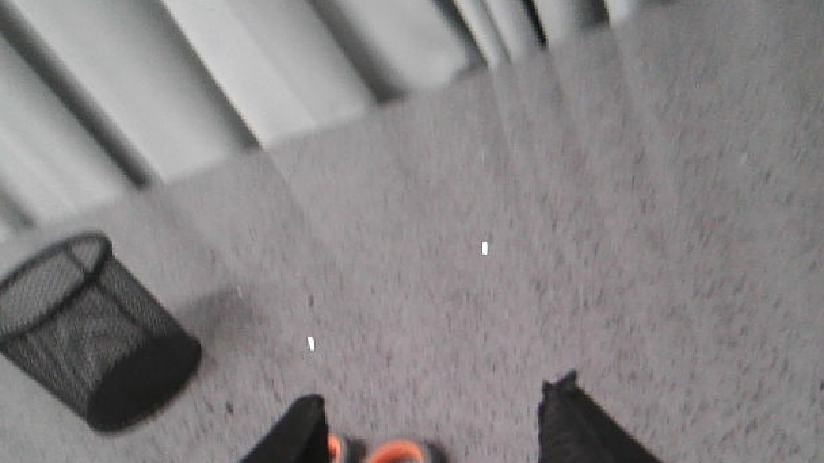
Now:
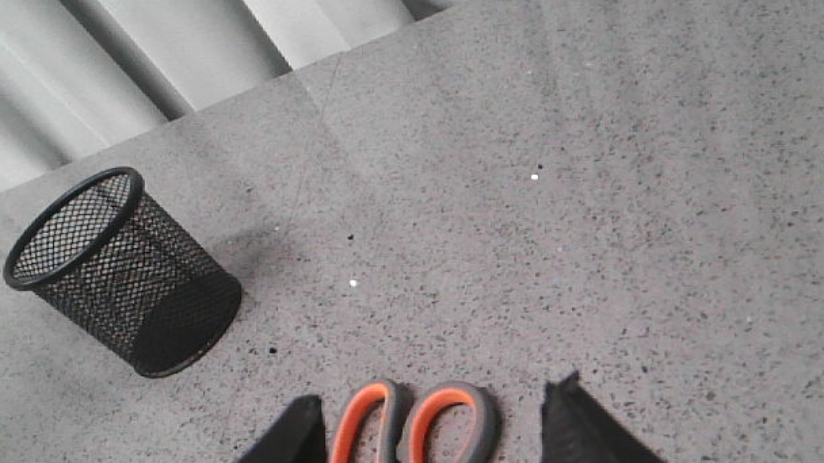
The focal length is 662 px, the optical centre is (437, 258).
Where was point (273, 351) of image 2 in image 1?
[229, 409]
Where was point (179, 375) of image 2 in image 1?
[134, 432]
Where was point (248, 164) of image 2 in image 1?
[214, 231]
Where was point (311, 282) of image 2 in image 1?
[270, 342]
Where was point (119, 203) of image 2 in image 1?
[85, 265]
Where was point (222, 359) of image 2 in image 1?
[178, 416]
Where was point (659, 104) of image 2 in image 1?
[597, 186]
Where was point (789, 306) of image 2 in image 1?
[706, 366]
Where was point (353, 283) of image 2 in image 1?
[311, 344]
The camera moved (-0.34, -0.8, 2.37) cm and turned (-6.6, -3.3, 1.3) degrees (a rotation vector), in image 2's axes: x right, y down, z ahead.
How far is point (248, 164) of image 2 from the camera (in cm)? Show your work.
In image 1: (214, 231)
Lens distortion: small
With the camera's turn undone = (214, 231) rotated by (6.6, 3.3, -1.3) degrees = (252, 160)
Shift in x = 252 - 248 = 4 px, too small to triangulate
Depth by eye ≈ 54.2 cm
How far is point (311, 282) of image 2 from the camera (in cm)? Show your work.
In image 1: (270, 342)
Lens distortion: small
With the camera's turn undone = (270, 342) rotated by (6.6, 3.3, -1.3) degrees = (312, 268)
Shift in y = 268 - 282 = -14 px
Pixels from centre = 268 - 258 = 10 px
Depth = (focal length * move down - pixels from centre * move ahead) / shift = (662 * (-0.8) - 10 * 2.37) / (-14) = (-529.6 - 23.7) / (-14) = -553.3 / (-14) = 39.5 cm
